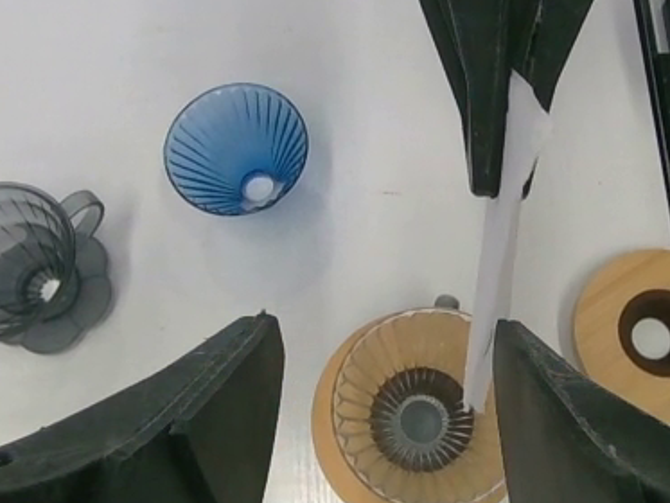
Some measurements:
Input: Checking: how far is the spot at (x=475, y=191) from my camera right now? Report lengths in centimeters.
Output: 21.7 centimeters.
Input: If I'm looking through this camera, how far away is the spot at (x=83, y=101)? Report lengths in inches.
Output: 23.0 inches.
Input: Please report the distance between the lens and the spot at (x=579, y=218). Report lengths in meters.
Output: 0.512 meters.
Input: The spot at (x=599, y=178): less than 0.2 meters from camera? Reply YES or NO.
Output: NO.
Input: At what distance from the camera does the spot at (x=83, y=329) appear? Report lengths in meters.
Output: 0.517 meters.
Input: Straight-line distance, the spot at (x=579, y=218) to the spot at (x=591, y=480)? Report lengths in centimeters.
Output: 47.9 centimeters.
